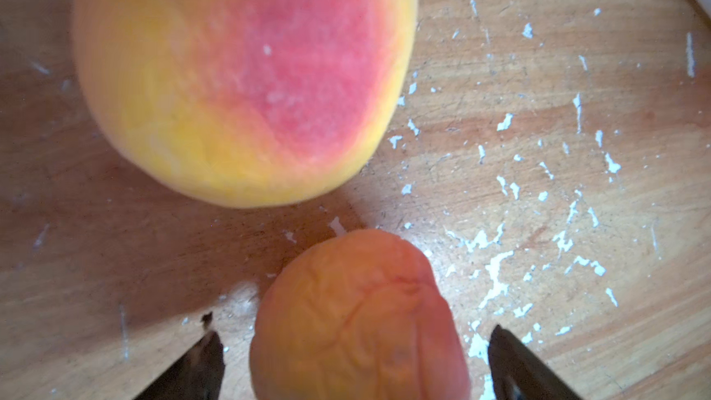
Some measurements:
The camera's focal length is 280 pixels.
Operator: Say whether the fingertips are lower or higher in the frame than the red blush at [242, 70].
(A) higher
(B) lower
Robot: (B) lower
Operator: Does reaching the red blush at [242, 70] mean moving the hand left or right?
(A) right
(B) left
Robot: (B) left
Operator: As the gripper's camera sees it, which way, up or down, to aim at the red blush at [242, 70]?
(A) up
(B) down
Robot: (A) up
